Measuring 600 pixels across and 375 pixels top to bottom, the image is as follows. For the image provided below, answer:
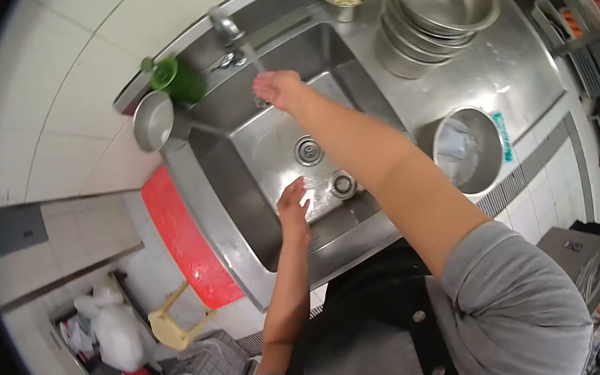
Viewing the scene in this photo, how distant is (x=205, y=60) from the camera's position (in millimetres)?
557

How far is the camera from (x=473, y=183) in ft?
1.631

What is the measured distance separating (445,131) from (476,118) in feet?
0.486

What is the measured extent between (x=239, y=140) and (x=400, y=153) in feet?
2.594

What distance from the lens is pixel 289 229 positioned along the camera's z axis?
464mm

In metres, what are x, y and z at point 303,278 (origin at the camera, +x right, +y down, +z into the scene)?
(0.002, 0.182, 0.453)

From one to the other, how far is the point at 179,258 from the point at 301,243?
2.649ft

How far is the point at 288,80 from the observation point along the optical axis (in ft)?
1.348

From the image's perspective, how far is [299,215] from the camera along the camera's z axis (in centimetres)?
47.7

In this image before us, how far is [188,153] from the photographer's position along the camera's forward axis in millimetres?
615

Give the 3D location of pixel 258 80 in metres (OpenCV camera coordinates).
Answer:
(-0.102, -0.242, 0.500)

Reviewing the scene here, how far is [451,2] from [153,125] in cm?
80.5

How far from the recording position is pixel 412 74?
0.519 m

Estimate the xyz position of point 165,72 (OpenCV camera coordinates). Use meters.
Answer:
(-0.313, -0.246, 0.423)

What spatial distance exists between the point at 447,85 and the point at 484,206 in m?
1.299

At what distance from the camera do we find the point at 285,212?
1.566 ft

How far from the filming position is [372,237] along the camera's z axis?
575 mm

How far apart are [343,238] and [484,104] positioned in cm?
55.7
